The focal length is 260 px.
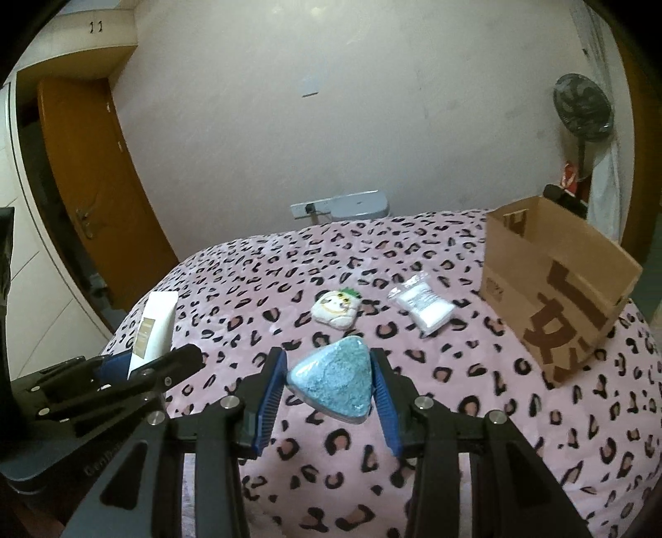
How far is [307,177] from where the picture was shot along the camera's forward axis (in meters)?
1.315

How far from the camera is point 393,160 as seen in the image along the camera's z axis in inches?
45.70

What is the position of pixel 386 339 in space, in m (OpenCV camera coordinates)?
(0.093, 0.081, 0.375)

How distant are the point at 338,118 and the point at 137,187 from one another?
1.548 m

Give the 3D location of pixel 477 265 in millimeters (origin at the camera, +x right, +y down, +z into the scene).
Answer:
(308, -43, 451)

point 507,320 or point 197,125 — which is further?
point 197,125

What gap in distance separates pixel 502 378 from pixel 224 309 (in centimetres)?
54.2

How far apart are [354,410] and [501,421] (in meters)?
0.058

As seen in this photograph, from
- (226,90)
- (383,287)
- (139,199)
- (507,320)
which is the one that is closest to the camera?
(507,320)

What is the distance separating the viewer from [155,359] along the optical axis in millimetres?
115

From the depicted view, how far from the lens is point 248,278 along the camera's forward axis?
646 mm

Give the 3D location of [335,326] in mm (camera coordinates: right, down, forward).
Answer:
(16, 65, 411)

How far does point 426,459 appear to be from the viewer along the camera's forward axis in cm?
5.3

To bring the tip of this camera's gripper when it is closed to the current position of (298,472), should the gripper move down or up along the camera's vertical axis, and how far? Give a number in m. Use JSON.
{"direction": "down", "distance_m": 0.186}

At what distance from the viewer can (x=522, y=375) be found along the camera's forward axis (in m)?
0.255

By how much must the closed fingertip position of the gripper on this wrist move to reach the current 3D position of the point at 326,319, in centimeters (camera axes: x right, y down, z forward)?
(0.0, 1.7, 28.9)

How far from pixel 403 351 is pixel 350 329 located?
10.0 centimetres

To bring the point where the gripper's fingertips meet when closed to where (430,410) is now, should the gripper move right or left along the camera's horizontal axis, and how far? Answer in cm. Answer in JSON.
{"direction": "right", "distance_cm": 3.3}

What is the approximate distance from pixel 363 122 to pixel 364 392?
1.303m

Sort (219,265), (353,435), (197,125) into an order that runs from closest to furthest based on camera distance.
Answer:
(353,435) → (219,265) → (197,125)

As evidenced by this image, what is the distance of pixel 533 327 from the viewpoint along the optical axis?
0.881 ft

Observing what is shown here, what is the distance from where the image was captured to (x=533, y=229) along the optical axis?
330mm

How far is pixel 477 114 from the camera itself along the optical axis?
2.899 feet

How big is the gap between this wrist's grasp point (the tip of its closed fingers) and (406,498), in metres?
0.226

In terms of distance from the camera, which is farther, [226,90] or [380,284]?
[226,90]

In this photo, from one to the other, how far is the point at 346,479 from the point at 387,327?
0.237 meters
